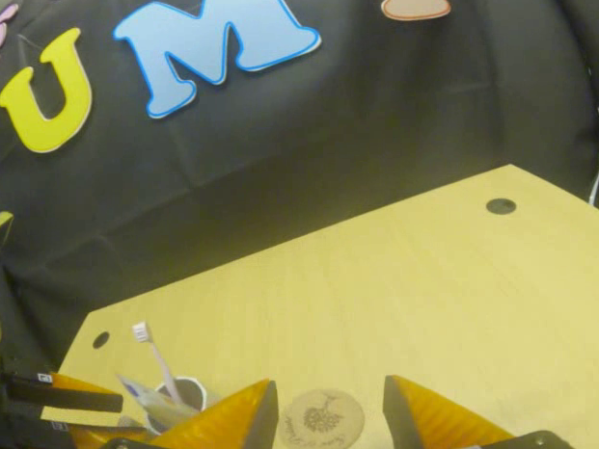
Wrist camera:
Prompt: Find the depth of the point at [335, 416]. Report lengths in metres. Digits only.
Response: 0.253

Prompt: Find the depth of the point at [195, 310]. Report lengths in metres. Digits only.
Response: 0.539

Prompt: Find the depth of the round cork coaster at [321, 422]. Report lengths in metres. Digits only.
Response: 0.251

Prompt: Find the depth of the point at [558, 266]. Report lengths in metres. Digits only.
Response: 0.304

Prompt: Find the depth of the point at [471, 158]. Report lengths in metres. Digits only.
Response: 0.596

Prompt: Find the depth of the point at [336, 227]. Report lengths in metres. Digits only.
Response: 0.635

